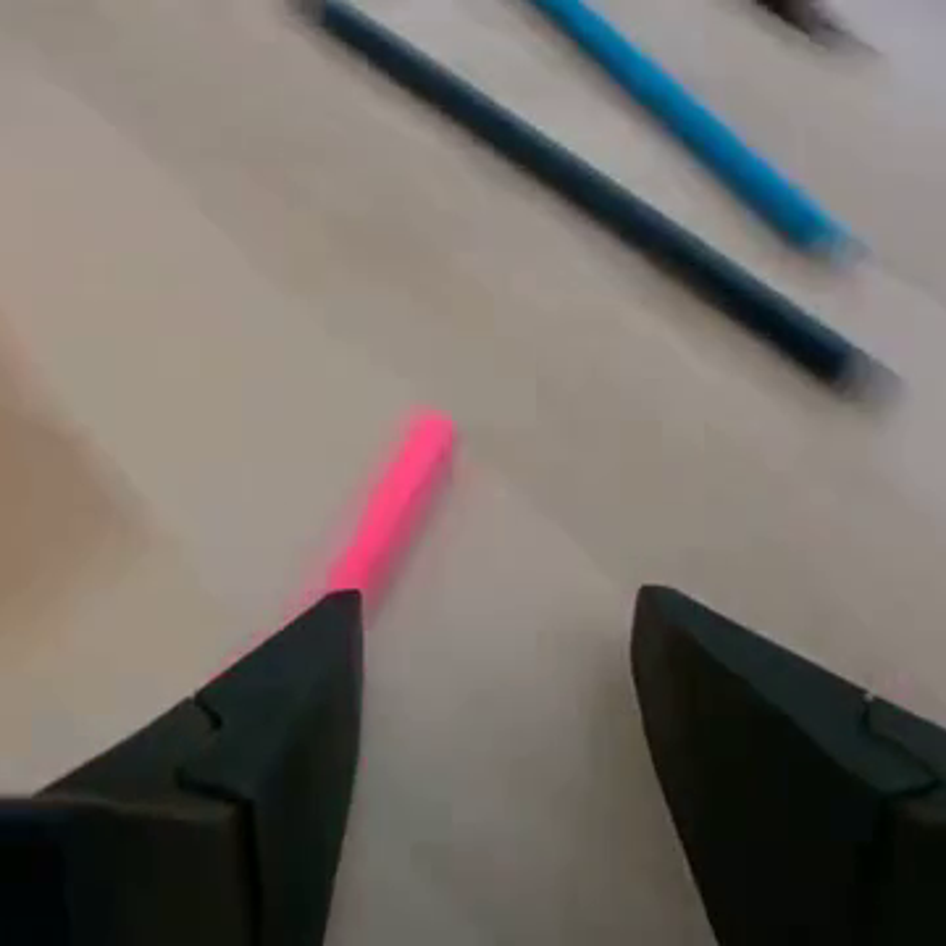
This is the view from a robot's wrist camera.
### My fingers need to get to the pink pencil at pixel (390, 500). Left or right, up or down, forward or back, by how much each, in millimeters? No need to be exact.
That's 14 mm left, 6 mm up and 27 mm forward.

